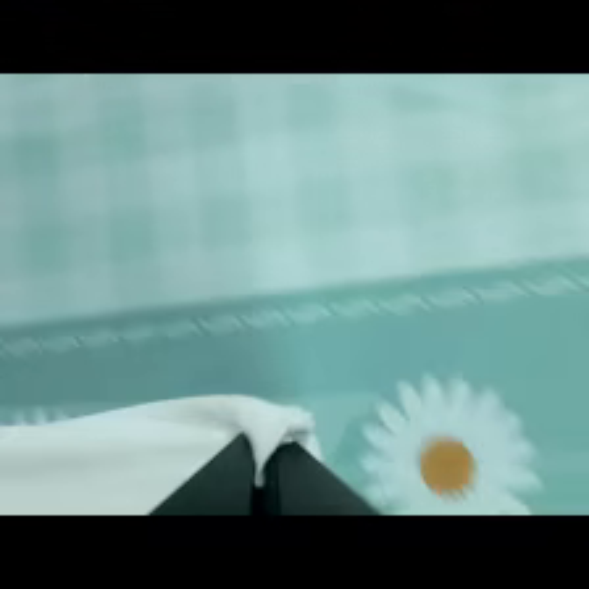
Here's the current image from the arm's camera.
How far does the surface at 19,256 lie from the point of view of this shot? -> 51.5 centimeters
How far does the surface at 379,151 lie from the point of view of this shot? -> 46.6 centimeters
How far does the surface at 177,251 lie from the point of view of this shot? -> 48.9 centimeters
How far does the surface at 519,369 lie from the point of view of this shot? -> 43.4 centimeters
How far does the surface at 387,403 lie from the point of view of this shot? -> 44.5 centimeters
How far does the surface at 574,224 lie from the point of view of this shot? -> 43.8 centimeters
